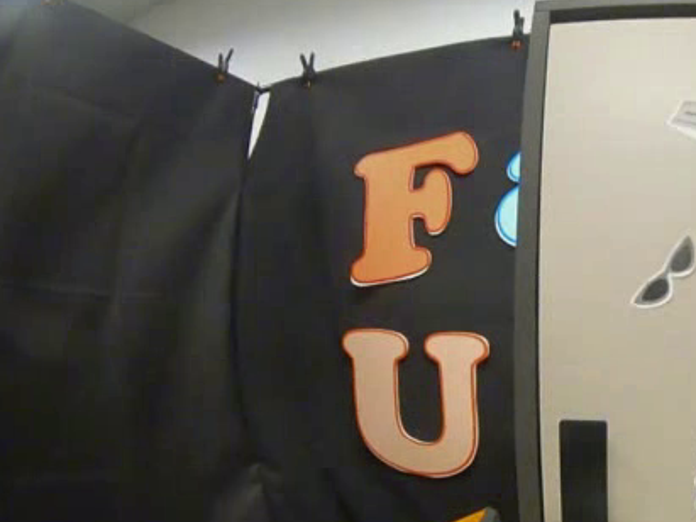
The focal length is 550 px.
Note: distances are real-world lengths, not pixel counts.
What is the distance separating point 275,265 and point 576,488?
37.55 inches

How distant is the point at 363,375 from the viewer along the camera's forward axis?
99.8 centimetres

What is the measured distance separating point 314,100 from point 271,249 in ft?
1.381

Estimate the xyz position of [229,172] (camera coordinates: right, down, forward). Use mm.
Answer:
(-298, -230, 1292)

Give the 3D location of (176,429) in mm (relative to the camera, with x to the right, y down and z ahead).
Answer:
(-376, 351, 1029)

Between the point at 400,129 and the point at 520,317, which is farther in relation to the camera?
the point at 400,129

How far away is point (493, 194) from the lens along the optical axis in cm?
94.2

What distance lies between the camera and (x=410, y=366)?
3.076 feet

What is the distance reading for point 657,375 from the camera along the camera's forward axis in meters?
0.282

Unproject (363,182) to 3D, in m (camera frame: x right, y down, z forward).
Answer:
(0.025, -0.179, 1.134)

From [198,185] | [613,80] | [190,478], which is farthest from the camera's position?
[198,185]

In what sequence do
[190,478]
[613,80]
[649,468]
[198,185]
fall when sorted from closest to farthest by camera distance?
[649,468]
[613,80]
[190,478]
[198,185]

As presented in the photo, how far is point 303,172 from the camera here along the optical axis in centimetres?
124.0

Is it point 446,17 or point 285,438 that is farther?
point 446,17

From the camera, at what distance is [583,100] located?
0.343 m

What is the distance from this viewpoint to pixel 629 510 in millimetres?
276

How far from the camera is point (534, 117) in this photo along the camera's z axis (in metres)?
0.360

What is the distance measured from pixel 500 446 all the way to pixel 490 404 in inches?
3.11

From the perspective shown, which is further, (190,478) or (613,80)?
(190,478)

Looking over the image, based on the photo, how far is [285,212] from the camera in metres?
1.218

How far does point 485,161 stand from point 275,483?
82.5 cm

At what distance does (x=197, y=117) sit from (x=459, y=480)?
1.035 meters

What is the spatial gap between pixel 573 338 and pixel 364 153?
0.907m
